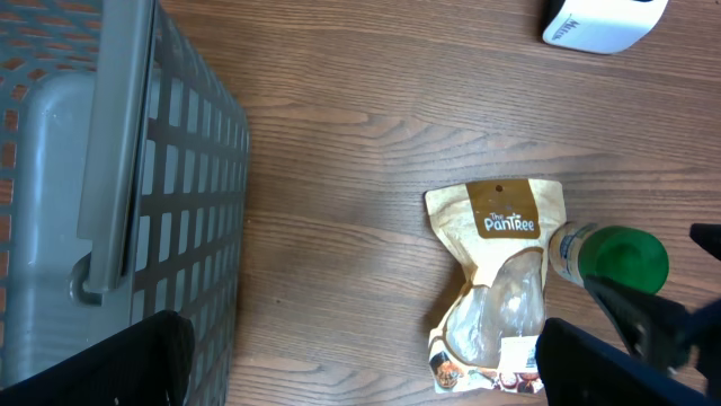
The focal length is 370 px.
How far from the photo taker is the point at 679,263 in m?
0.40

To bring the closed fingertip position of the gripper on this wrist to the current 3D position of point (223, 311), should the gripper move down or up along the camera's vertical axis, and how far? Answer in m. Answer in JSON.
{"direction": "down", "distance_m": 0.065}

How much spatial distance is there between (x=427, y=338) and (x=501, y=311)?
0.09 metres

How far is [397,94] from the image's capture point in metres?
0.40

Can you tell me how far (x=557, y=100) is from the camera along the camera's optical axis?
402mm

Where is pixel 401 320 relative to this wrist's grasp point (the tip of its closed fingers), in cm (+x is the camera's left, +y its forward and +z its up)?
(-4.5, 31.4, -9.7)

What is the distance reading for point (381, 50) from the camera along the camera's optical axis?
0.40 m

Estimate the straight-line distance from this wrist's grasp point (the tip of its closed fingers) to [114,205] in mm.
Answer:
98

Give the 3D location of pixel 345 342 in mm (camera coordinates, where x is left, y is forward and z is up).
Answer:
(19, 411, -155)

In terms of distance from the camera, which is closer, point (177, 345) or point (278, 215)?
point (177, 345)

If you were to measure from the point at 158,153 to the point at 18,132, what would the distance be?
34.0cm

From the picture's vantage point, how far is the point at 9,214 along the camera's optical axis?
14.58 inches

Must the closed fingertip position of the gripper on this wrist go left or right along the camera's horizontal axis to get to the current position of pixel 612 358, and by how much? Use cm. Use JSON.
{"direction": "right", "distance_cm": 5.0}

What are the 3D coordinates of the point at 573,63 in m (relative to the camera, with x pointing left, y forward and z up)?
(-0.234, 0.401, 0.155)

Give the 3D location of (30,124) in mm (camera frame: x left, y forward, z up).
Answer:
(349, 382, 84)

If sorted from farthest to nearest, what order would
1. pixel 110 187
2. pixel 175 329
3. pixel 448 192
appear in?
1. pixel 448 192
2. pixel 110 187
3. pixel 175 329

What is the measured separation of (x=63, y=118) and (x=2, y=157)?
6.5 centimetres

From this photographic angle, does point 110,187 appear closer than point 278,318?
Yes

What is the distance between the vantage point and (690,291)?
0.40 metres

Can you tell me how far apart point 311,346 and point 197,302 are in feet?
0.64

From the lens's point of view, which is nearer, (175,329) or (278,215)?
(175,329)

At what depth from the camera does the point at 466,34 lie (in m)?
0.40

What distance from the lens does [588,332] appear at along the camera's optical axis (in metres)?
0.41

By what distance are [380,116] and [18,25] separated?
0.34 metres

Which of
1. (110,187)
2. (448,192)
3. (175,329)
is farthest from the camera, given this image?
(448,192)

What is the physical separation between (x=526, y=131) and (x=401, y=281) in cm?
21.6

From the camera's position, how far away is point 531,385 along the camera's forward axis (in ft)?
1.27
